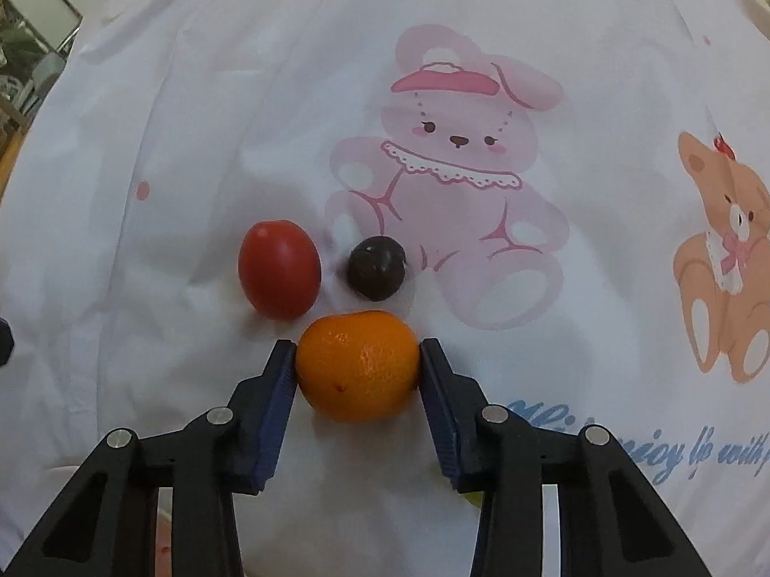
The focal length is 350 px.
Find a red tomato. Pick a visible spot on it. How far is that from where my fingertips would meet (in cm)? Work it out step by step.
Where the fingertips would meet: pixel (361, 357), depth ≈ 12.9 cm
Red tomato: pixel (278, 257), depth ≈ 12.5 cm
Forward = object depth - fingertip depth = 12.5 - 12.9 = -0.4 cm
Right of the fingertips ≈ -3.0 cm
Down from the fingertips ≈ -3.7 cm
Distance = √(forward² + right² + down²) = √((-0.4)² + (-3.0)² + (-3.7)²) = 4.8 cm
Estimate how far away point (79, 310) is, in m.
0.14
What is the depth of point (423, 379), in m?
0.11
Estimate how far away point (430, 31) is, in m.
0.17
